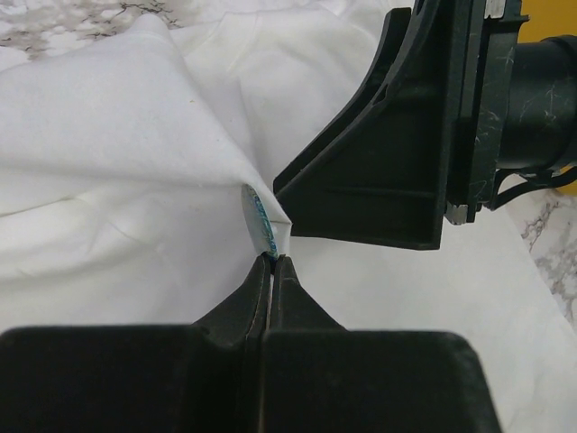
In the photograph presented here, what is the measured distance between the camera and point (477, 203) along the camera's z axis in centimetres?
14.9

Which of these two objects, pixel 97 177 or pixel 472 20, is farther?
pixel 97 177

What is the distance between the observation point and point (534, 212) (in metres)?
0.419

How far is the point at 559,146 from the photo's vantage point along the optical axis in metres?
0.148

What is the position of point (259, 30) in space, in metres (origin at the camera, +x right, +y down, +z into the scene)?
(-0.028, -0.166, 0.305)

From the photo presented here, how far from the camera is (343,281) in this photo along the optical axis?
0.969 ft

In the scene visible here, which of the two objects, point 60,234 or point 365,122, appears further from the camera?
point 60,234

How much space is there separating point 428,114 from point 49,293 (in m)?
0.231

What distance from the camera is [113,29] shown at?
0.257 metres

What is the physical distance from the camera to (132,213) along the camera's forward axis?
0.235 meters

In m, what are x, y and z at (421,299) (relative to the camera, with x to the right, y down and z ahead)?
(0.121, 0.072, 0.325)

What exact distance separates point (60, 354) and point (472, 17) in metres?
0.141

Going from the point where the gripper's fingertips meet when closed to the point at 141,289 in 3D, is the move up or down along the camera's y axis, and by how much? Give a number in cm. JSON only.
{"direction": "down", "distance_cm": 2.6}

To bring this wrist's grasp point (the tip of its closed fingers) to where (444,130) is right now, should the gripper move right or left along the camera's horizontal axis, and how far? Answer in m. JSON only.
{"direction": "right", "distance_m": 0.064}

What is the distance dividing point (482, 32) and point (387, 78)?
0.116 feet

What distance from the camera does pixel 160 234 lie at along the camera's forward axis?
242mm

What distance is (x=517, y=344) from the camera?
36.6cm

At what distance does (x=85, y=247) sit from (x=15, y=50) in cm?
13.8

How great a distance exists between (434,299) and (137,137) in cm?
28.5

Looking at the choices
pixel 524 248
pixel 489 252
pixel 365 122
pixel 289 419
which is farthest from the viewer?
pixel 524 248

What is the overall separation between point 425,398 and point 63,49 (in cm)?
30.1

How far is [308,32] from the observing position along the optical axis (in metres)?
0.326

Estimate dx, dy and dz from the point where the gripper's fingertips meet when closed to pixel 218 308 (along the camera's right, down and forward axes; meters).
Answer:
(-0.012, 0.004, -0.059)

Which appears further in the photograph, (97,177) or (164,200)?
(164,200)

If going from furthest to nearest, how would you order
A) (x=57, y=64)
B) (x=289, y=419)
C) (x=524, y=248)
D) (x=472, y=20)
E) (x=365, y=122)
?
(x=524, y=248), (x=57, y=64), (x=365, y=122), (x=472, y=20), (x=289, y=419)

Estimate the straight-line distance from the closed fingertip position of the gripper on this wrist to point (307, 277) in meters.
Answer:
0.138

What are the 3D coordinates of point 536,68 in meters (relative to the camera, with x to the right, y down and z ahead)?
(0.099, -0.062, 0.141)
